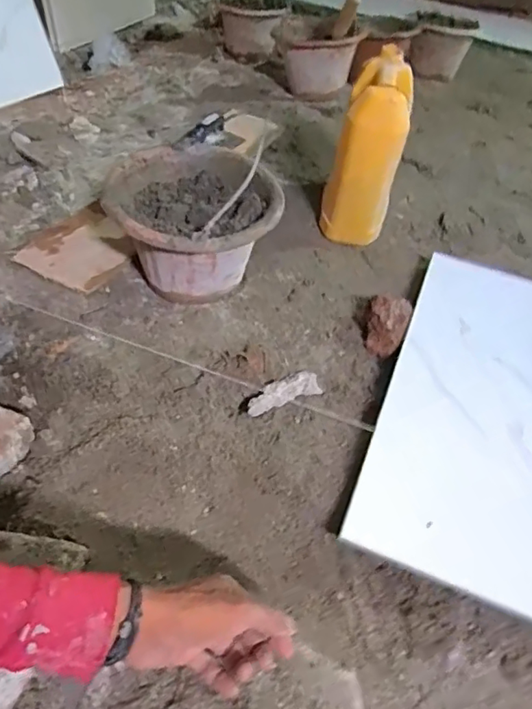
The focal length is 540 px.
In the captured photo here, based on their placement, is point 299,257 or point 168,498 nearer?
point 168,498

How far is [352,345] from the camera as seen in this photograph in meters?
0.797

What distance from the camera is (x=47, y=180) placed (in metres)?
1.007

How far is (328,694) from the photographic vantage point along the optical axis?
0.465 meters

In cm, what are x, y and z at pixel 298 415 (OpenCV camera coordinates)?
(4.2, 7.8, 70.0)

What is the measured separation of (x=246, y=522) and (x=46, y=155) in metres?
0.894

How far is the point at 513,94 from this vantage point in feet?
5.884

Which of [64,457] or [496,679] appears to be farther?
[64,457]

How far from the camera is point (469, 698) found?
485 mm

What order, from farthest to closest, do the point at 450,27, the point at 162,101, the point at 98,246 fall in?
the point at 450,27, the point at 162,101, the point at 98,246

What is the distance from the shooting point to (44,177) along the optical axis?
3.316 feet

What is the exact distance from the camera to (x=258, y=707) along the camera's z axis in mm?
443

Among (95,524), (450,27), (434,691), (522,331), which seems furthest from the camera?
(450,27)

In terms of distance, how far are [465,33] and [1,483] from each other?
1.757 metres

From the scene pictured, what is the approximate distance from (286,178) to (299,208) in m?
0.161

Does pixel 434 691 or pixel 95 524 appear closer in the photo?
pixel 434 691

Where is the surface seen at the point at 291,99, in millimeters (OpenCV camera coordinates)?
(72, -709, 1515)

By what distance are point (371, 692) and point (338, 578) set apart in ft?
0.339

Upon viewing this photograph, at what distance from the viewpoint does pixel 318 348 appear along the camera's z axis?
79.1cm

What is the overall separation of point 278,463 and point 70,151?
2.787ft

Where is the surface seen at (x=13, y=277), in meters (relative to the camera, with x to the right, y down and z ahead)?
(-0.381, -0.116, 0.821)

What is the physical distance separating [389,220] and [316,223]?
14.9cm

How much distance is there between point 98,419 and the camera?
0.655 metres
